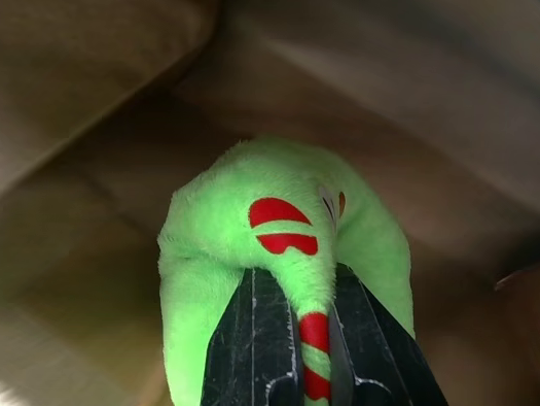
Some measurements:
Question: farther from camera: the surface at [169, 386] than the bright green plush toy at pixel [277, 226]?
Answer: yes

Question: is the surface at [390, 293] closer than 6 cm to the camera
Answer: no

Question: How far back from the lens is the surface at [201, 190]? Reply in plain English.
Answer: From the viewpoint of this photo, the surface at [201, 190] is 0.097 m away.

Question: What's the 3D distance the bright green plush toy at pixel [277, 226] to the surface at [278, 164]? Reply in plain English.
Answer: Going straight from the bright green plush toy at pixel [277, 226] to the surface at [278, 164] covers 0.020 m.

